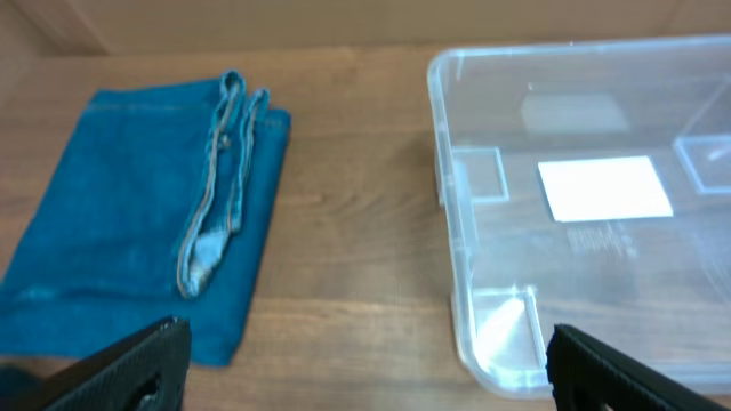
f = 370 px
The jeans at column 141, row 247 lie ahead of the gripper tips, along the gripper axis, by 22.9 cm.
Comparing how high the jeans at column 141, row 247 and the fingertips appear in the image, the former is higher.
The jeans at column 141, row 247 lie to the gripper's left.
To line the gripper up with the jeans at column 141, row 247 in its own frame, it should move 21.7 cm to the left and 11.8 cm down.
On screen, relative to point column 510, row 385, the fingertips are higher.
